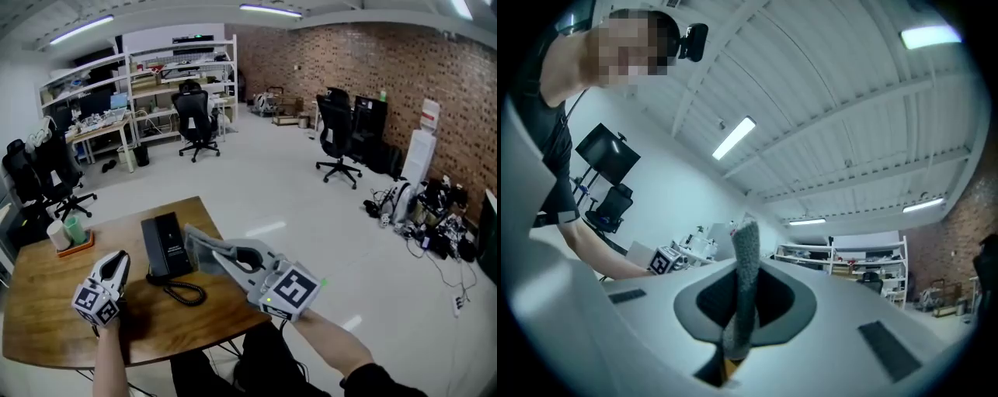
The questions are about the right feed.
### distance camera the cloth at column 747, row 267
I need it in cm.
It's roughly 8cm from the lens.

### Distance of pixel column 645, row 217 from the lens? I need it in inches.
The camera is 73in from pixel column 645, row 217.

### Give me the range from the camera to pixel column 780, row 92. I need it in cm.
Around 135cm.

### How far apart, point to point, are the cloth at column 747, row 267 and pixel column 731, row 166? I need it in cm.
Approximately 306cm.

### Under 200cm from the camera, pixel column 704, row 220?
No.

